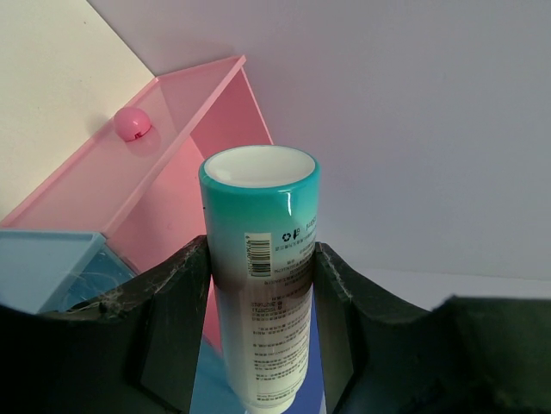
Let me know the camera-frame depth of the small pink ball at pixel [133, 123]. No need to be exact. about 0.17 m
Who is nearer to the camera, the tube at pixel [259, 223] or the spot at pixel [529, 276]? the tube at pixel [259, 223]
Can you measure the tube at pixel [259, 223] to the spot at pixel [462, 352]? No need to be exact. about 0.08 m
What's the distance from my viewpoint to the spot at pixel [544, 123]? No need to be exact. about 0.22 m
